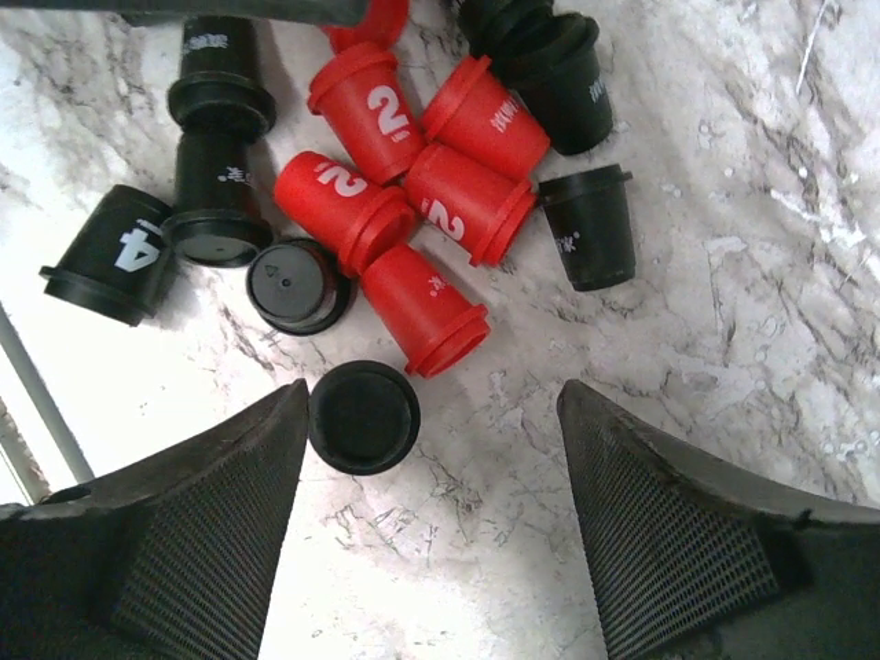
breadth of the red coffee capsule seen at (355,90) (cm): 2.7
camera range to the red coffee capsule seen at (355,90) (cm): 18.2
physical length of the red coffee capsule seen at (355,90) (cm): 4.2
